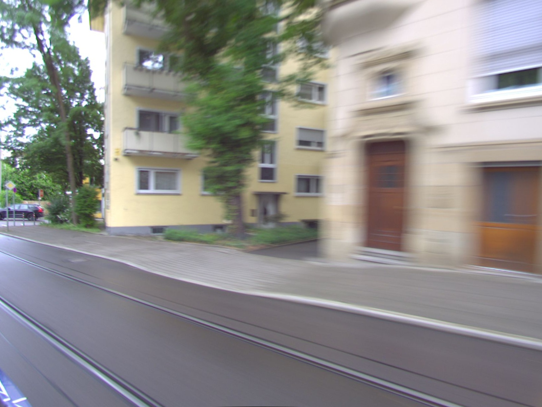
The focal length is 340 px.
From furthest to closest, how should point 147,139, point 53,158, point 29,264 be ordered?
point 53,158 → point 147,139 → point 29,264

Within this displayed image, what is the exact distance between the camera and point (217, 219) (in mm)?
19020

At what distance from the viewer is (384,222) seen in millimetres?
8394

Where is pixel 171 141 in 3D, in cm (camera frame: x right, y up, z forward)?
(-489, 297, 1639)

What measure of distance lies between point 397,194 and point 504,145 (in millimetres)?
2328

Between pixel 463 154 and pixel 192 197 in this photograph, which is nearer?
pixel 463 154

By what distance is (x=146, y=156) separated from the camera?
1600 cm

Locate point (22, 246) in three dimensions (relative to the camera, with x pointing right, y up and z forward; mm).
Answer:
(-10853, -1796, 14373)

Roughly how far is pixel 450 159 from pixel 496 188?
103 centimetres

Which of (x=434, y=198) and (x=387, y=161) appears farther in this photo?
(x=387, y=161)

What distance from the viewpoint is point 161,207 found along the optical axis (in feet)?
57.6

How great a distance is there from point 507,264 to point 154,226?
49.6ft

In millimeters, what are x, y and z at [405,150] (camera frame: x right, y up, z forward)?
(3120, 1205, 7949)

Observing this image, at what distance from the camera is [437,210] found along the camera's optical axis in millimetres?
7124

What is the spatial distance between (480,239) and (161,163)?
48.4ft

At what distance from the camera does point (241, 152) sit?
11.8m

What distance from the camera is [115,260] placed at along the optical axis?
32.1 ft

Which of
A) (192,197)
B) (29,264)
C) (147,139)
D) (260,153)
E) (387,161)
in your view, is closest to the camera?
(387,161)

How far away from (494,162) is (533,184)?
0.72 m

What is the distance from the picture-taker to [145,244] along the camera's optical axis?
13920 millimetres

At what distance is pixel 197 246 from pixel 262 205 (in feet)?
27.8

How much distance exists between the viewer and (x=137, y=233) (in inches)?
671

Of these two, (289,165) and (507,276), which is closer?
(507,276)
